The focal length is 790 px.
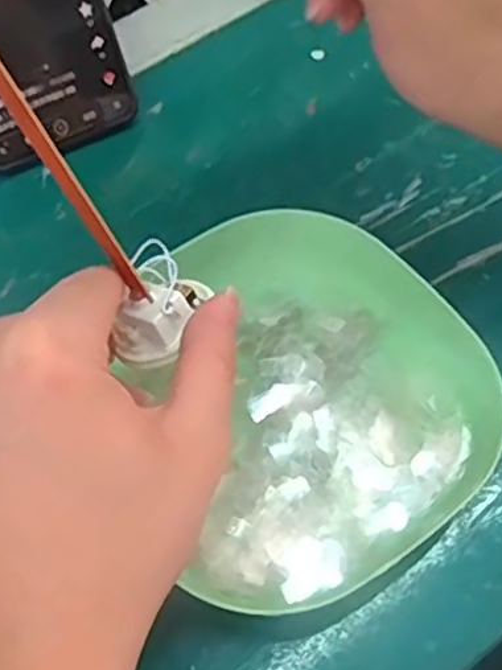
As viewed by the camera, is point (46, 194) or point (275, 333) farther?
point (46, 194)

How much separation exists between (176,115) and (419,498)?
22.1cm

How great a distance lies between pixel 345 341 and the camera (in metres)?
0.32

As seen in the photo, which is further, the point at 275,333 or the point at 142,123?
the point at 142,123

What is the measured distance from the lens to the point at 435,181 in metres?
0.37

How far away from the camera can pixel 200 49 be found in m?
0.41

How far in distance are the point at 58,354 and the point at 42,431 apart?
0.02 m

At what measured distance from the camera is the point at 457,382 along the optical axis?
295 millimetres

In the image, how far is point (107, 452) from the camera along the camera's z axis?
0.639 feet

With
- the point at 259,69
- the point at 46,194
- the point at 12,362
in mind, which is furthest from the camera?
the point at 259,69

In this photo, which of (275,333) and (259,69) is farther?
(259,69)

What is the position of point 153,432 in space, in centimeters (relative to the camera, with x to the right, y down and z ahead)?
(-2.6, 2.7, 20.7)

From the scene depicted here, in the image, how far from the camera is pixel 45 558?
0.19 meters

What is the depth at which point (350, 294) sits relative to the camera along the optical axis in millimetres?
324

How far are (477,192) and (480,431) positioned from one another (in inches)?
5.07

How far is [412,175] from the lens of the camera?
37.0 centimetres

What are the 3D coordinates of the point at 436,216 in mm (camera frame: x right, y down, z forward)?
(83, -51, 362)

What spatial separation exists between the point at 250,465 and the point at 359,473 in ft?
0.13

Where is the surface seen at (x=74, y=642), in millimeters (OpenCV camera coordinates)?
(-44, 77, 187)

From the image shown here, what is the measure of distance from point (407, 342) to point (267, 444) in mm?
69

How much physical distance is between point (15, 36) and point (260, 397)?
7.42 inches

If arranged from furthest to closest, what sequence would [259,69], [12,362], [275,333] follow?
[259,69] → [275,333] → [12,362]

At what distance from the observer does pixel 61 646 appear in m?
0.18
